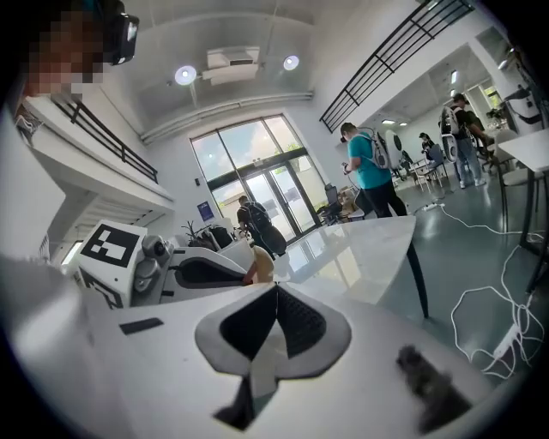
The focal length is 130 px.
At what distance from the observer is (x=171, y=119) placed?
8.506 feet

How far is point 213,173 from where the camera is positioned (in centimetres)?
351.2

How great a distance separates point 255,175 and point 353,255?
12.554 feet

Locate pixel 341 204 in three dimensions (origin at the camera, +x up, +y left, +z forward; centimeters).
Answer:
(41.7, -187.3, 351.0)

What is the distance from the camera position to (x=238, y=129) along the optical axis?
3928 mm

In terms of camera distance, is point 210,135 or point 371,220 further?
point 210,135

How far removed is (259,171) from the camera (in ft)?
12.699

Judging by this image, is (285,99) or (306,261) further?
(285,99)

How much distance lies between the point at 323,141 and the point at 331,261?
520.9 cm

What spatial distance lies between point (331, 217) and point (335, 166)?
82.96 inches

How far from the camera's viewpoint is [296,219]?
4.070 meters

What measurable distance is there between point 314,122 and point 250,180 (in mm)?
3586

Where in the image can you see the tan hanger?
(259,265)

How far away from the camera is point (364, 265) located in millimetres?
357

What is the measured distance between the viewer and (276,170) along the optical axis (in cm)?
408.3

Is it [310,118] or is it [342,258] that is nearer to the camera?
[342,258]

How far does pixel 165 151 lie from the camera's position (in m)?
2.921

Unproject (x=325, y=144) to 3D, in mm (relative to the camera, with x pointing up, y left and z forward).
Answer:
(2841, -1846, 4377)
